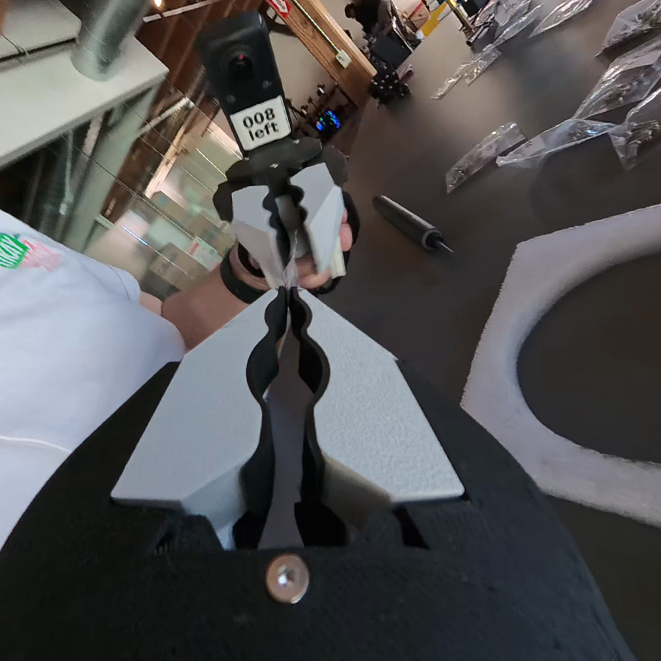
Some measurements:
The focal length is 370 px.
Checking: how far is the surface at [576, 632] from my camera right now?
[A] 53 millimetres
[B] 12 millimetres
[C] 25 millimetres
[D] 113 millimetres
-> A
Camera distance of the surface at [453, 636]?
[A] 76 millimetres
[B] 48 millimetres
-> B
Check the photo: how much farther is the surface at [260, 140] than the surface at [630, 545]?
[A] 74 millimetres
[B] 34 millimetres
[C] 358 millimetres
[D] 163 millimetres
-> D
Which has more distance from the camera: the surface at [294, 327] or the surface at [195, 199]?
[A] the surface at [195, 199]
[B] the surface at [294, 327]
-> A
